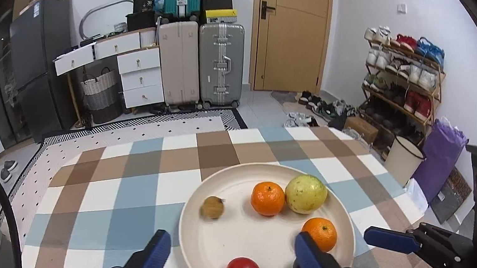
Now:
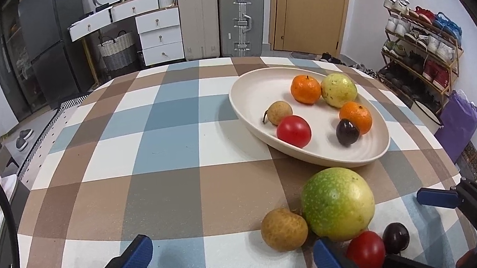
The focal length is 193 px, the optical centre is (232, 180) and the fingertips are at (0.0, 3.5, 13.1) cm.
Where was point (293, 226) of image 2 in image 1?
out of view
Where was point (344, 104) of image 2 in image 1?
[308, 221]
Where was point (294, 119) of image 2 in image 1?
[243, 262]
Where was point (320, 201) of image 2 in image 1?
out of view
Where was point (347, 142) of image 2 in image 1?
out of view
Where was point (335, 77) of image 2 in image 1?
[302, 186]
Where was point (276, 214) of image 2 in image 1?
out of view
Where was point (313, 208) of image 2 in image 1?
out of view
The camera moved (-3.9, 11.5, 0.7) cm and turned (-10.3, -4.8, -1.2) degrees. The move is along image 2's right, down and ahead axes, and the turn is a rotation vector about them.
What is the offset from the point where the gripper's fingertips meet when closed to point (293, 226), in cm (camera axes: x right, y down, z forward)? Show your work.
Same point in image 1: out of view, so can't triangulate
Depth: about 12.1 cm
Right of the camera: about 4.0 cm
Down from the camera: about 3.0 cm
Offset = (right, down, depth) - fingertips = (4.0, 3.0, 12.1) - (0.0, 3.5, 13.1) = (4.0, -0.5, -1.0) cm
Between the fingers? maybe
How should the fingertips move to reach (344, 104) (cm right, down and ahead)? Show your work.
Same point in image 1: (308, 221)
Lens distortion: too large to triangulate
Depth: about 20.8 cm
Right of the camera: about 14.7 cm
Down from the camera: about -10.0 cm
Offset = (right, down, depth) - fingertips = (14.7, -10.0, 20.8) - (0.0, 3.5, 13.1) = (14.7, -13.5, 7.7) cm
Between the fingers? no
